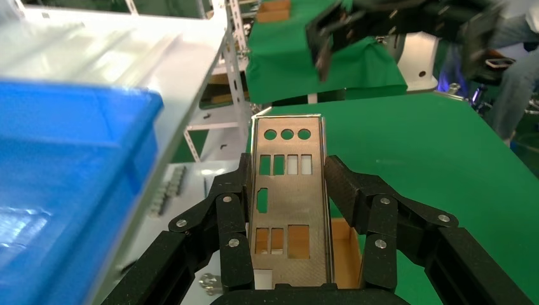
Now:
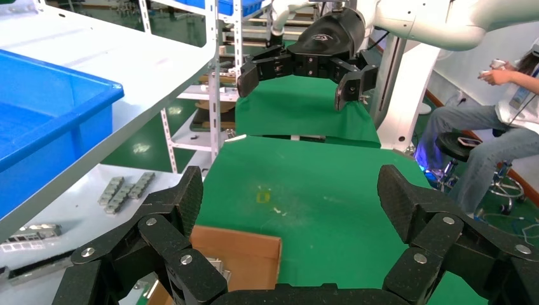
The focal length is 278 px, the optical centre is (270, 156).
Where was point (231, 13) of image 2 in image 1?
out of view
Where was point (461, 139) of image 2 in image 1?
[490, 61]
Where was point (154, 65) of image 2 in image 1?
[167, 53]
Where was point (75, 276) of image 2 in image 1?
on the gripper
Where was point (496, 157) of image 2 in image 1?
[534, 75]
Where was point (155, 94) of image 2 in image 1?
[181, 90]
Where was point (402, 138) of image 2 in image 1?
[422, 73]
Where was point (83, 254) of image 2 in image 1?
on the gripper
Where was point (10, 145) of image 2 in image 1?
[72, 211]
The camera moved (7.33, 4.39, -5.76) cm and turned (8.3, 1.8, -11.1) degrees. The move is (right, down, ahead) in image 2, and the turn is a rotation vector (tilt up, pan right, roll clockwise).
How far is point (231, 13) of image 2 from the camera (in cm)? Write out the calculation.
Match in image 1: out of view, so can't triangulate
Depth by eye: about 128.8 cm
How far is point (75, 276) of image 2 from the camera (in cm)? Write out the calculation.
Match in image 1: it moves with the camera, so can't triangulate
Depth by eye: about 8.2 cm
